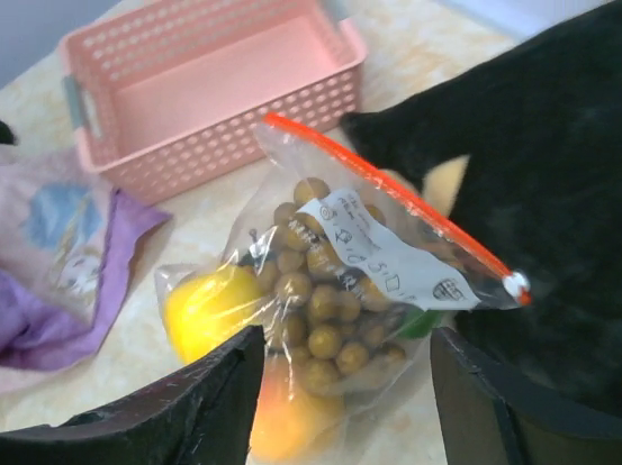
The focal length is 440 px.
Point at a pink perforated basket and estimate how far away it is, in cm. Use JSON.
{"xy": [173, 79], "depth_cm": 55.4}
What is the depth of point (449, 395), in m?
0.124
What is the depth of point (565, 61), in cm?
28.2
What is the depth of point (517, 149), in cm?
28.4
